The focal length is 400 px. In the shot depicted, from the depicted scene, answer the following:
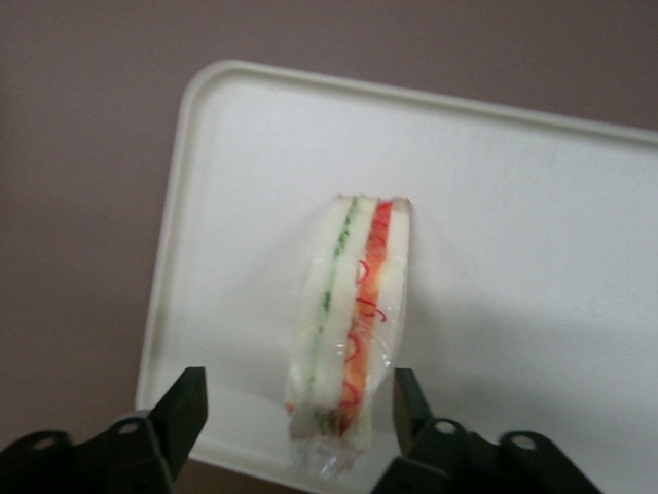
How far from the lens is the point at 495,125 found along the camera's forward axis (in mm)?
241

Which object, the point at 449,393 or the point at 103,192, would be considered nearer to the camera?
the point at 449,393

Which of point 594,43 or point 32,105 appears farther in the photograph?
point 32,105

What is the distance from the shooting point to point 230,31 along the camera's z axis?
25.9 centimetres

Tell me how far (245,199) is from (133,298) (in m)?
0.111

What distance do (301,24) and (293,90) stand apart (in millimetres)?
42

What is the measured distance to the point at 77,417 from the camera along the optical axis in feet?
0.976

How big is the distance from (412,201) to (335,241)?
62 millimetres

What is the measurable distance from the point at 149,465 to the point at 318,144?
0.675 feet

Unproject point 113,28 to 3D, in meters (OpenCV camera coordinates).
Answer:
(-0.148, -0.152, 0.269)

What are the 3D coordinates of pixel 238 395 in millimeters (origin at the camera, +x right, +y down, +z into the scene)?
(-65, 99, 276)

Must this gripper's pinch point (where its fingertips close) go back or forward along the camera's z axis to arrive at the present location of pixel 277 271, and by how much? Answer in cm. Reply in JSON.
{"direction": "forward", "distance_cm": 10.2}

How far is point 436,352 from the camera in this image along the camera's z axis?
25.6 centimetres

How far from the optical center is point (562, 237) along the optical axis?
0.241 metres

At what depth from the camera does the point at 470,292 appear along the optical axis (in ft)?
0.822

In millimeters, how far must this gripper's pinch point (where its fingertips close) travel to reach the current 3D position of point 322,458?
41

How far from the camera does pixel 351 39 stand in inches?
9.81

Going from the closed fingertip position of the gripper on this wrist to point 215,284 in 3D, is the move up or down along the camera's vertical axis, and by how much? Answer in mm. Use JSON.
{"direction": "up", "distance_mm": 30}

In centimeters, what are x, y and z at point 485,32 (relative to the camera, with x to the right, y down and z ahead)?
(9.3, -13.2, 23.8)

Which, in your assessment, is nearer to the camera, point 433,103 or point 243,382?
point 433,103

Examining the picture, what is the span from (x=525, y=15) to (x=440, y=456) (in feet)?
0.822

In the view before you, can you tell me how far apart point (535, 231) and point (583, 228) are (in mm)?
28

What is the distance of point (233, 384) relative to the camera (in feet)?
0.903

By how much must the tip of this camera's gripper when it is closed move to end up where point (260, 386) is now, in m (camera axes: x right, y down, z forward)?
(-0.037, 0.040, 0.109)

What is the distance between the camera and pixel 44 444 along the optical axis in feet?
0.339
